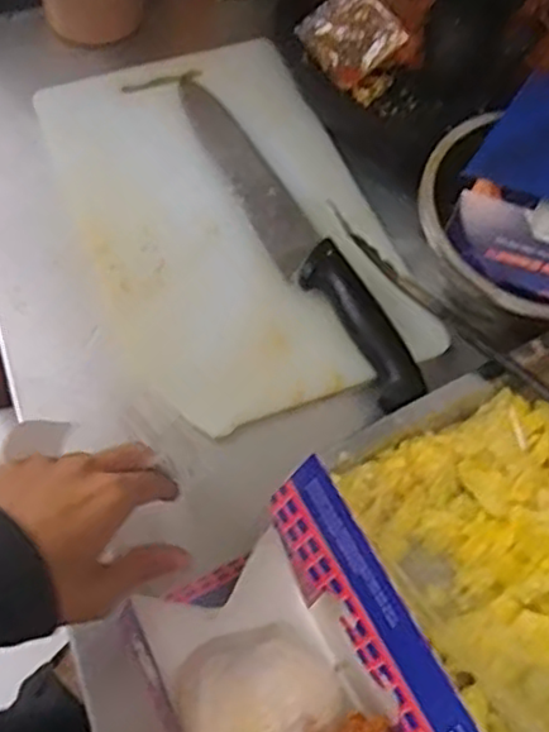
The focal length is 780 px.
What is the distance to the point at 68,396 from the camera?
0.554 metres

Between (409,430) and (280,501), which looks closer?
(280,501)

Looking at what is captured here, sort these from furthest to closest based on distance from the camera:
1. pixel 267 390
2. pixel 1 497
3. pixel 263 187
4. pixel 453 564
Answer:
pixel 263 187 → pixel 267 390 → pixel 453 564 → pixel 1 497

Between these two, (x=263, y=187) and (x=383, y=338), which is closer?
(x=383, y=338)

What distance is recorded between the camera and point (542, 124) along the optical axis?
1.932ft

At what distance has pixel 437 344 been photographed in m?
0.603

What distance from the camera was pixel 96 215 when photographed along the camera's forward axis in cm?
61.4

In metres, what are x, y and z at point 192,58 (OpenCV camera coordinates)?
(-0.076, -0.287, 0.716)

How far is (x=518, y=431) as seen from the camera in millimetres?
553

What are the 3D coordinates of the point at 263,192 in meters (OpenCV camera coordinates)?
(-0.009, -0.141, 0.629)

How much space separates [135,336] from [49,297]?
0.250 feet

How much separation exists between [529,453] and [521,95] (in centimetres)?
27.0

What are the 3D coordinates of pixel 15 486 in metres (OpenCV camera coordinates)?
(-0.124, 0.057, 0.369)

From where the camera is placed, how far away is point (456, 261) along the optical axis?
0.581m

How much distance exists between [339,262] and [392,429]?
0.140 meters

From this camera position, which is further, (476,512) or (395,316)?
(395,316)

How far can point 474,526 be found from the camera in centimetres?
51.7

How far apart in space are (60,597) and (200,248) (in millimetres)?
323

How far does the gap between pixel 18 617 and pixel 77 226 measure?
0.350 m

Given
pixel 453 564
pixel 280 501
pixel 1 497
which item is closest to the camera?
pixel 1 497

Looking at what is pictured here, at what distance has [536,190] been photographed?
57.3 cm

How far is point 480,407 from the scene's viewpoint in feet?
1.822

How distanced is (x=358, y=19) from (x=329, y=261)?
22.2 cm
